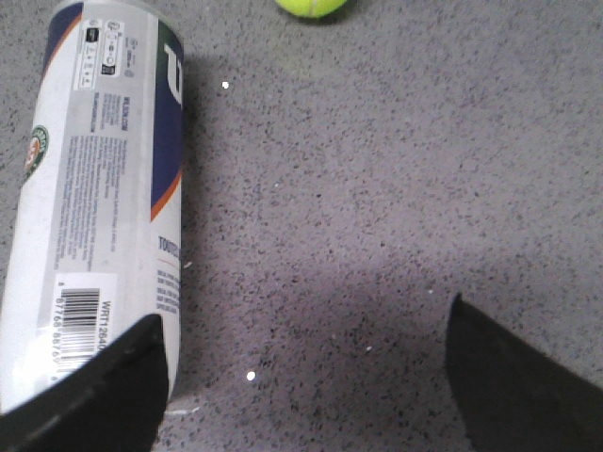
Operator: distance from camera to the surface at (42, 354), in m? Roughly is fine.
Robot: Somewhere near 0.18 meters.
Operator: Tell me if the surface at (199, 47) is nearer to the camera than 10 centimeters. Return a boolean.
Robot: false
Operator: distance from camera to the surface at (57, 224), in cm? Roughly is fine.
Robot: The depth is 20 centimeters.
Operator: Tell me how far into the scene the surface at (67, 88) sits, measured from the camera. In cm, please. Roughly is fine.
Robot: Approximately 22 centimeters.
